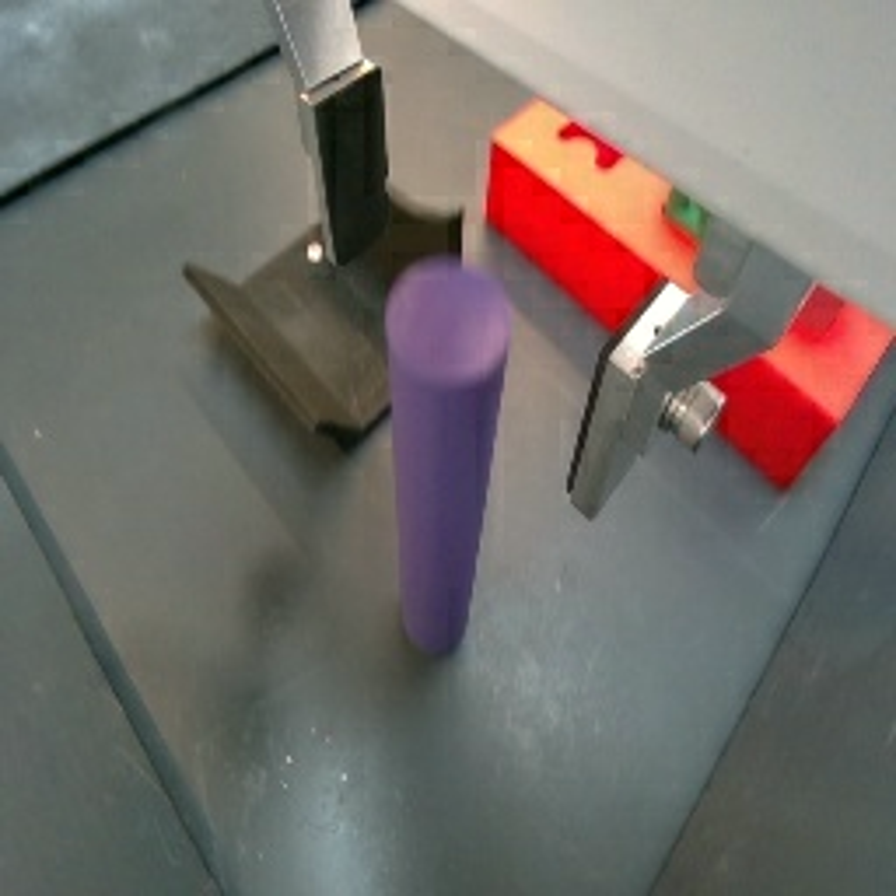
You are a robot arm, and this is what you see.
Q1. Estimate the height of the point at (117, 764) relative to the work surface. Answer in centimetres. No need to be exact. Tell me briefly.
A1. Its height is 2 cm.

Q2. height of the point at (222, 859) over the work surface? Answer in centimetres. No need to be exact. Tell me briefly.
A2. It's 0 cm up.

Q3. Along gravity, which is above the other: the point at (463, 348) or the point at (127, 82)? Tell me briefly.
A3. The point at (463, 348) is higher.

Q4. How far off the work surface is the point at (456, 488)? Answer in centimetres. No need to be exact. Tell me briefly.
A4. Its height is 11 cm.

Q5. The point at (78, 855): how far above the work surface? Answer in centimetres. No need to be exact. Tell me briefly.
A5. It's 3 cm up.

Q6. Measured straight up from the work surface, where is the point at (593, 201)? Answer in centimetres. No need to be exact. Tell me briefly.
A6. Its height is 5 cm.

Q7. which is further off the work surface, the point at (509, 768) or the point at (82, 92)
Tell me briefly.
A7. It's the point at (82, 92).

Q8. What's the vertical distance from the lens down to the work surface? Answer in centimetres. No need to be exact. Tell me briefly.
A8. The camera is at 25 cm.

